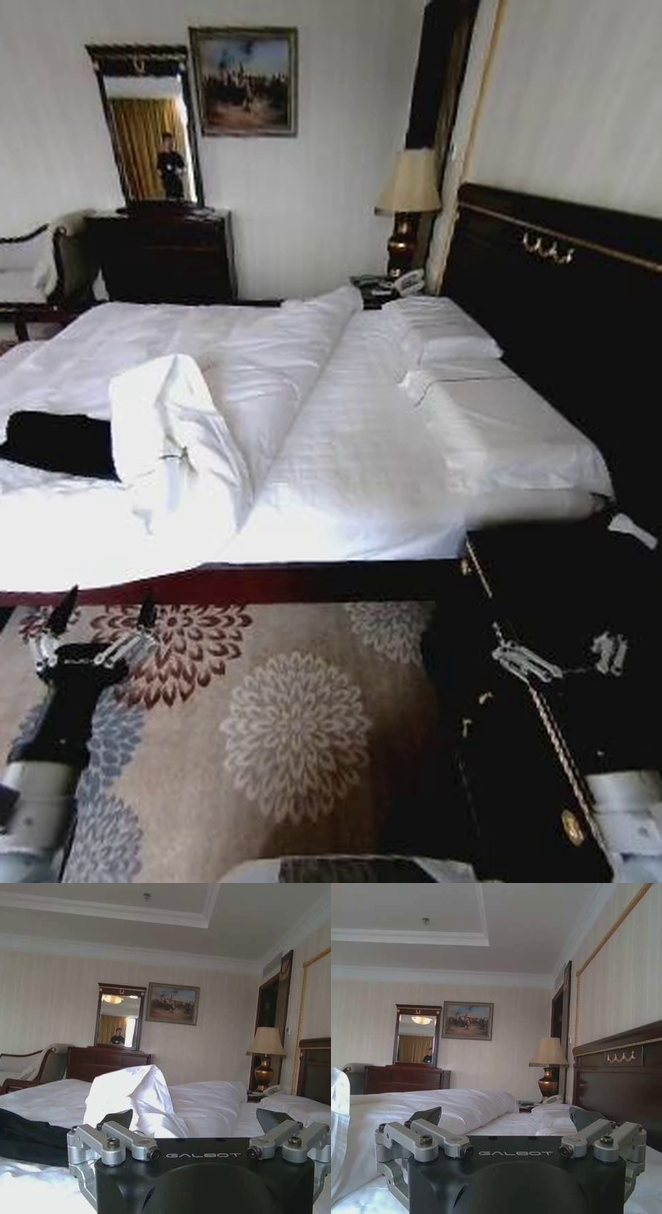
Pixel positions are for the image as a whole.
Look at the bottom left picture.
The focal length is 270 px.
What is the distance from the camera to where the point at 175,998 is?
13.771 ft

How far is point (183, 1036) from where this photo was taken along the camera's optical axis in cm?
419.7

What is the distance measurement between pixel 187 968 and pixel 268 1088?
7.727 feet

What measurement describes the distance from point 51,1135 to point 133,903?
9.668 ft

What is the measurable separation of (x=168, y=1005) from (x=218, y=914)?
1.584 metres

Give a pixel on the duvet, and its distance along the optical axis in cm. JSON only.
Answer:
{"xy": [132, 1093], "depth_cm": 81.3}

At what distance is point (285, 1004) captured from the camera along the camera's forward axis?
3030 millimetres

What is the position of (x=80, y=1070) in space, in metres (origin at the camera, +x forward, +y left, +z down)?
(3.782, 1.163, 0.299)

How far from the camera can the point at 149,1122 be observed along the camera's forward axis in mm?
771

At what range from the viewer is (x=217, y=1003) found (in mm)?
4183

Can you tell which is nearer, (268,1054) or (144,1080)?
(144,1080)

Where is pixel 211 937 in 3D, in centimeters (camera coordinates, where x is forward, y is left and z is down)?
(352.3, -59.7, -144.0)

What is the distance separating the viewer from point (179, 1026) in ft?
13.779

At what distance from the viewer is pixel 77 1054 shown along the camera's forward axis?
3.786 meters

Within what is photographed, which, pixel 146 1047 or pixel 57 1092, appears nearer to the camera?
pixel 57 1092

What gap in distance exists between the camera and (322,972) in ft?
7.637

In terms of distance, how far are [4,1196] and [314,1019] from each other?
2508 mm

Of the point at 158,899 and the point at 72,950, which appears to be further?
the point at 72,950

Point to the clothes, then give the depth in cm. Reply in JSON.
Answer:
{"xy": [14, 1134], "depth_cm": 91.3}
